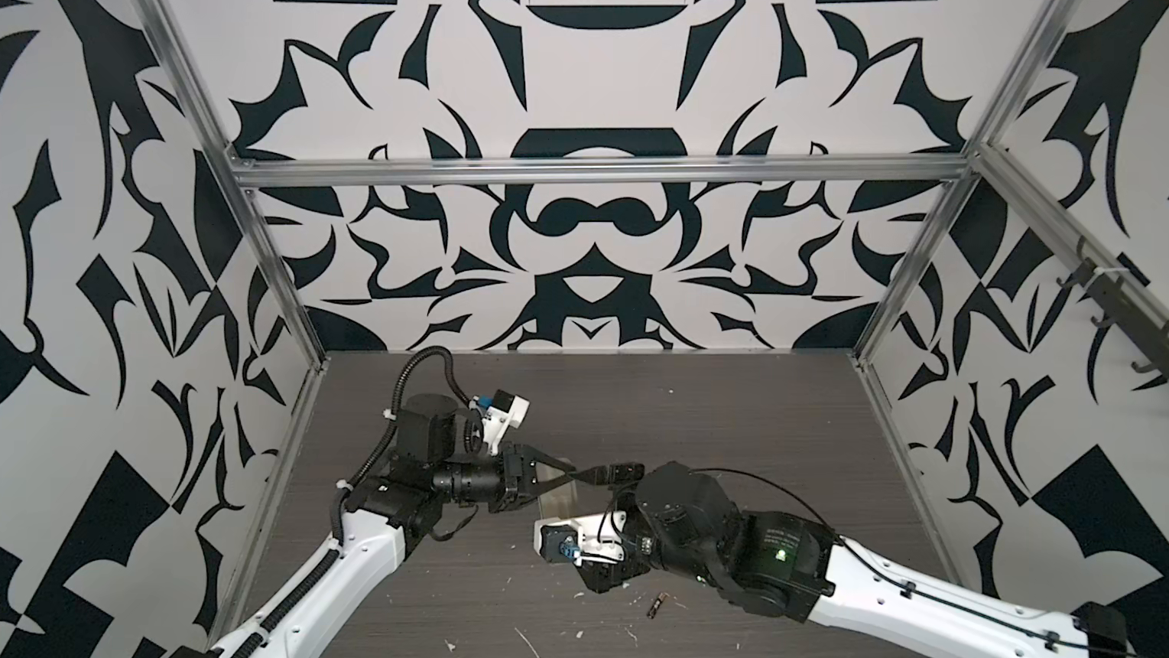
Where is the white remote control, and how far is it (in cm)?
(563, 502), 71.0 cm
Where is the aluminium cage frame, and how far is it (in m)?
(962, 167), 0.935 m
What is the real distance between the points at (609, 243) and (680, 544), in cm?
70.6
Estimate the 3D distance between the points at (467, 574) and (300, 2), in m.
0.846
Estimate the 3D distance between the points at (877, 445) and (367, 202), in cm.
104.8
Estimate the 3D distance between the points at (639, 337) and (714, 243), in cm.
25.6
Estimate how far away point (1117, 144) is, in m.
0.711
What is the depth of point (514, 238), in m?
1.068
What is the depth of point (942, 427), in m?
1.028
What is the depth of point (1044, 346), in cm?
81.8
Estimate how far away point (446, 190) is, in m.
0.990
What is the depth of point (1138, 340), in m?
0.655
